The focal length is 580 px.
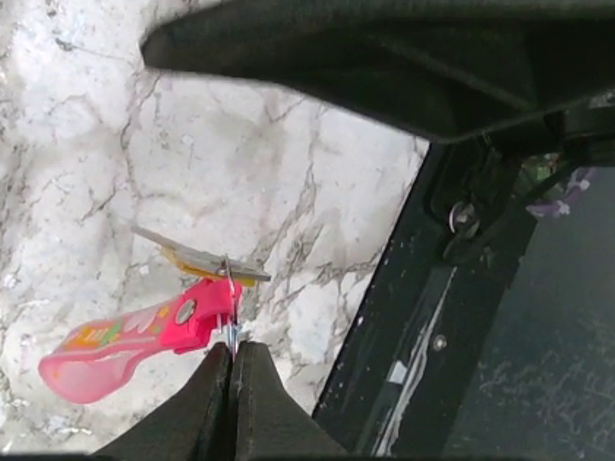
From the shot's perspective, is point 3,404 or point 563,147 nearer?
point 3,404

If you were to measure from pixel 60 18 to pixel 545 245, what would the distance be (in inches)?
16.25

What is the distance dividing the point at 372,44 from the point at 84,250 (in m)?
0.253

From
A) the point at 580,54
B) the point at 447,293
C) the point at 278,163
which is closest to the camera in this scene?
the point at 580,54

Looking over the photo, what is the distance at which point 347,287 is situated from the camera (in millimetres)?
409

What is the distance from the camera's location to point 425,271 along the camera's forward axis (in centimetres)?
44.3

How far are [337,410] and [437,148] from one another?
0.684 feet

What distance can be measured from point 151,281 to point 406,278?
0.193m

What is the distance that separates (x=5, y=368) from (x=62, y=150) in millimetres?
124

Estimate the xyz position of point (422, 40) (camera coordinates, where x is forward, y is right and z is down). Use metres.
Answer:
(0.108, 0.020, -0.034)

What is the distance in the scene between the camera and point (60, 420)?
12.11 inches

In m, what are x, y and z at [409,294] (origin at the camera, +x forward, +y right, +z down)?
(0.435, 0.076, 0.049)

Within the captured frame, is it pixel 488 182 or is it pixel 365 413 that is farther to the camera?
pixel 488 182

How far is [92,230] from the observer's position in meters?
0.320

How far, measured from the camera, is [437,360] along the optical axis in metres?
0.448

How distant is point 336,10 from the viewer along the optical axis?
0.094 meters

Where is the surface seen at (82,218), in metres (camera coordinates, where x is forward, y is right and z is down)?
(0.317, -0.127, -0.007)

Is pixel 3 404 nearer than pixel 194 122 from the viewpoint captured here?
Yes

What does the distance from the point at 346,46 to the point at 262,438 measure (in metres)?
0.070

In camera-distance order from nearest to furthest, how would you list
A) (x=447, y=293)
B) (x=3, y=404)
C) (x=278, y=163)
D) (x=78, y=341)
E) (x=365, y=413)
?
(x=78, y=341) < (x=3, y=404) < (x=278, y=163) < (x=365, y=413) < (x=447, y=293)

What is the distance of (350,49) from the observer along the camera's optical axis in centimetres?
11.0

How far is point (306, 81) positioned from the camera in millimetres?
120

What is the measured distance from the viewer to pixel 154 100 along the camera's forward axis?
0.341 meters
